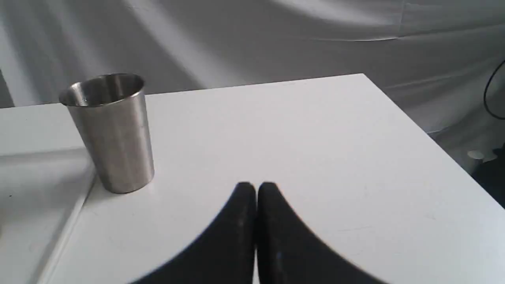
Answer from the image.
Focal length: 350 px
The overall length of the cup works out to 142mm.
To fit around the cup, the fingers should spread 74mm.
